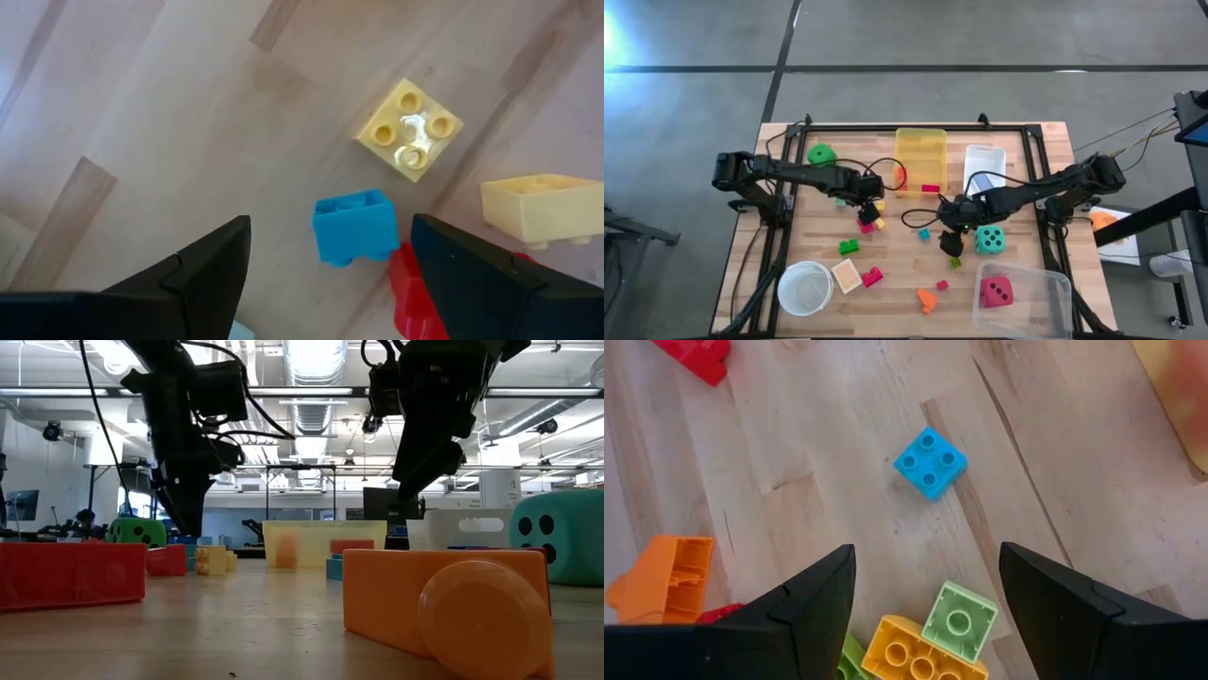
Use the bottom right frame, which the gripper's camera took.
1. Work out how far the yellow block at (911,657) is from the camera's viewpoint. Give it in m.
about 0.173 meters
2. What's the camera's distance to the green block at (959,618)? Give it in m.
about 0.168 meters
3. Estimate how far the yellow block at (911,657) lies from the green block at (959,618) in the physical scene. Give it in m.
about 0.036 meters
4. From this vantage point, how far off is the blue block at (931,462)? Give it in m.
about 0.181 meters
